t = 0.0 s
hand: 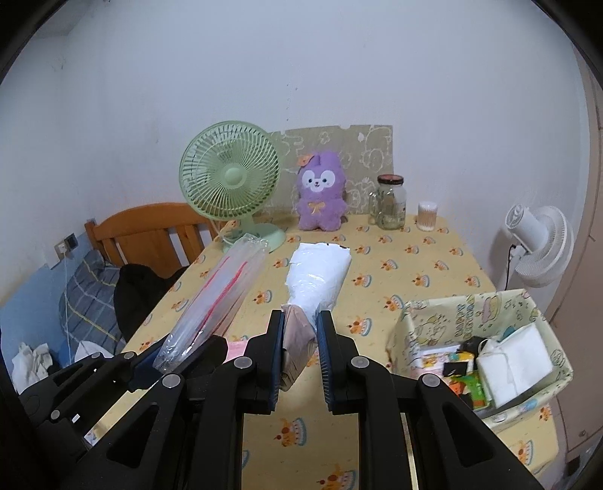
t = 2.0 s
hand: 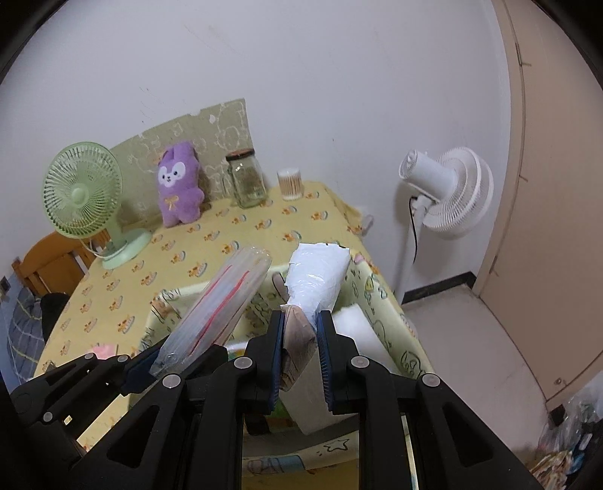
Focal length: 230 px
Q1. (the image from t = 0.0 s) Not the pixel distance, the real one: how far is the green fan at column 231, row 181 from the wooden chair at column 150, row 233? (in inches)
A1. roughly 25.9 inches

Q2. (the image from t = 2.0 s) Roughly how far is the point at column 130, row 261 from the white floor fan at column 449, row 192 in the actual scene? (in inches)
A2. roughly 33.0 inches

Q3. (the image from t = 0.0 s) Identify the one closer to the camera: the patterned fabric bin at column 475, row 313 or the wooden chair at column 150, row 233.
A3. the patterned fabric bin

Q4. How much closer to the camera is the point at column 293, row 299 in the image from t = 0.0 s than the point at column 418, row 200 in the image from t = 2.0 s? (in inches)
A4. 18.0 inches

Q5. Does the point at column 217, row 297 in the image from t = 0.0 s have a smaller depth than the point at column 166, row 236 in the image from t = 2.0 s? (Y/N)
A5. Y

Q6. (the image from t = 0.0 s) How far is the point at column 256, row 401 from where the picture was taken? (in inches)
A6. roughly 2.5 inches

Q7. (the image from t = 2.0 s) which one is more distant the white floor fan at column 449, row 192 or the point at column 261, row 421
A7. the white floor fan at column 449, row 192

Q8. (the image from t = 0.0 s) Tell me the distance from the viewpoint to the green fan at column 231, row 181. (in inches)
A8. roughly 16.5 inches

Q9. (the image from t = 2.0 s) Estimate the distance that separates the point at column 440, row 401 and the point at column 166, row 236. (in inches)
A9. roughly 24.0 inches

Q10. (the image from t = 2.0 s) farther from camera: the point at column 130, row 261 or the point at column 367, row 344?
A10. the point at column 130, row 261

